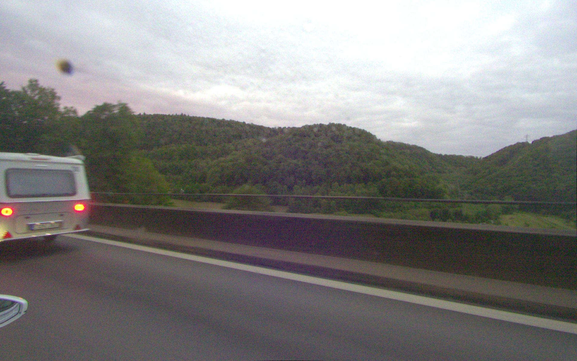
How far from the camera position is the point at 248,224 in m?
6.73

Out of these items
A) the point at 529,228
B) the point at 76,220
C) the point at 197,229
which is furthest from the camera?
the point at 197,229

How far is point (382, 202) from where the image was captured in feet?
17.4

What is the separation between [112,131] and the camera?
48.4m

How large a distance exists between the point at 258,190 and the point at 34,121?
43.1 m

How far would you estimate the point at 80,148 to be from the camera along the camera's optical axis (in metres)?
59.7

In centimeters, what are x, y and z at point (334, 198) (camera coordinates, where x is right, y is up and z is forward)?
(89, -24, 581)

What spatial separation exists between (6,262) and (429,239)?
7.91 metres

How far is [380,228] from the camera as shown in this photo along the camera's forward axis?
17.0ft

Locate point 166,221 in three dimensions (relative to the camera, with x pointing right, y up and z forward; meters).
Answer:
(-3.41, -0.96, 8.24)

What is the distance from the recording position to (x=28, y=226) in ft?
18.5

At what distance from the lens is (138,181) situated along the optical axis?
6709 centimetres

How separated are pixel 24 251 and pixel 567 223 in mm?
10455

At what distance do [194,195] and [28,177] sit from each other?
3416 mm

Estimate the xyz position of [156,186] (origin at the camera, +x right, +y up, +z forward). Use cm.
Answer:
(-3112, -11, 6920)

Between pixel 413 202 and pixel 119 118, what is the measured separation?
53134mm

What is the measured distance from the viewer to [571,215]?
3.96 meters

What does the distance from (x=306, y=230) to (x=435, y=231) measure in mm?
2356

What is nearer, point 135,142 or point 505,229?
point 505,229

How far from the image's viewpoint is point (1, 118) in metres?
46.6

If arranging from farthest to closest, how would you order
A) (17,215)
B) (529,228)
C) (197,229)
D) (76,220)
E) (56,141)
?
1. (56,141)
2. (197,229)
3. (76,220)
4. (17,215)
5. (529,228)

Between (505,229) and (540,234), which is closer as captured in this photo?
(540,234)

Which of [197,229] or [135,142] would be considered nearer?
[197,229]
